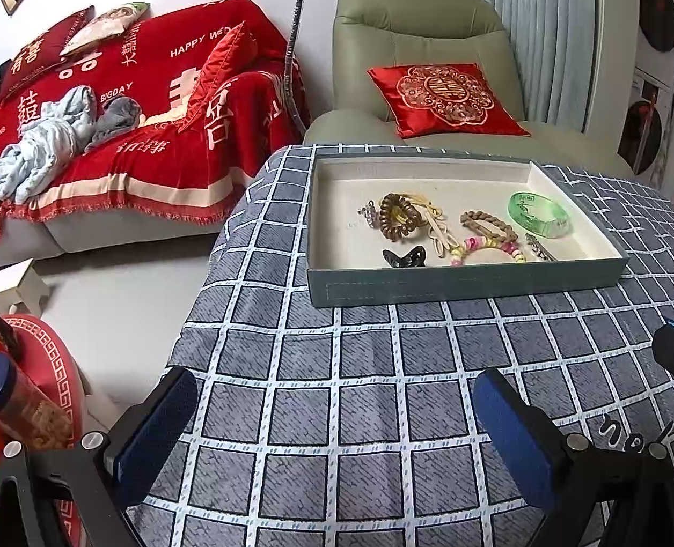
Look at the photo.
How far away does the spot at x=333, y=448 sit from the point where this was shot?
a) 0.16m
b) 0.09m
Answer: a
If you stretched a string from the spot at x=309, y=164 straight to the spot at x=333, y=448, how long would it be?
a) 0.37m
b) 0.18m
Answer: a
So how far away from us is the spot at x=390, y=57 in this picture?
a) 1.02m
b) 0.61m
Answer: a
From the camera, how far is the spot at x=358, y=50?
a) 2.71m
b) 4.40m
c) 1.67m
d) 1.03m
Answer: d
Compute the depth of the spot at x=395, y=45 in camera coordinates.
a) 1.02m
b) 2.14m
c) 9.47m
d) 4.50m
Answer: a
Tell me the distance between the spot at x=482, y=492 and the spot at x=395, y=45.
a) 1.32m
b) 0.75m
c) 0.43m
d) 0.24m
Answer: a
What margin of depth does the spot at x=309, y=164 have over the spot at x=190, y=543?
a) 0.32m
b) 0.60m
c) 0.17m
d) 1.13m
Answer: a
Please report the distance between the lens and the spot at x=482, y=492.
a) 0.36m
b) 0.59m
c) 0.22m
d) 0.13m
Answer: d
